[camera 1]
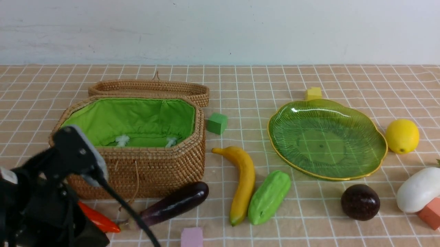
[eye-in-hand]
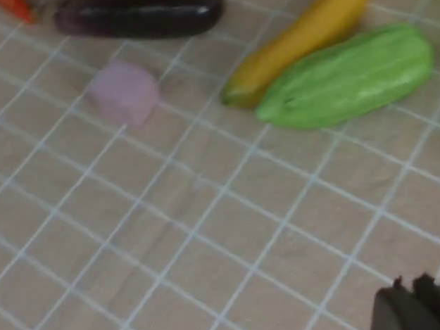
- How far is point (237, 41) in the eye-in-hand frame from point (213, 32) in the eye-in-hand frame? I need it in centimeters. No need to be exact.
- 2 cm or so.
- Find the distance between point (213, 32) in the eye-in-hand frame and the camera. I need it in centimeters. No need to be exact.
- Roughly 52 cm.
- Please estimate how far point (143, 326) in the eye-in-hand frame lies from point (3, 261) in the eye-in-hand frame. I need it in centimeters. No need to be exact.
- Somewhere around 11 cm.
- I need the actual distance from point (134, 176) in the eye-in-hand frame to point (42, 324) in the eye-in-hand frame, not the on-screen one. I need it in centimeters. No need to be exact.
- Around 12 cm.
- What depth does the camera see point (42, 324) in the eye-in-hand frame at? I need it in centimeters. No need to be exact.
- I'd say 41 cm.
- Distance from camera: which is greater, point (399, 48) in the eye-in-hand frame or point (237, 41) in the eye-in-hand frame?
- Point (237, 41) in the eye-in-hand frame is further.
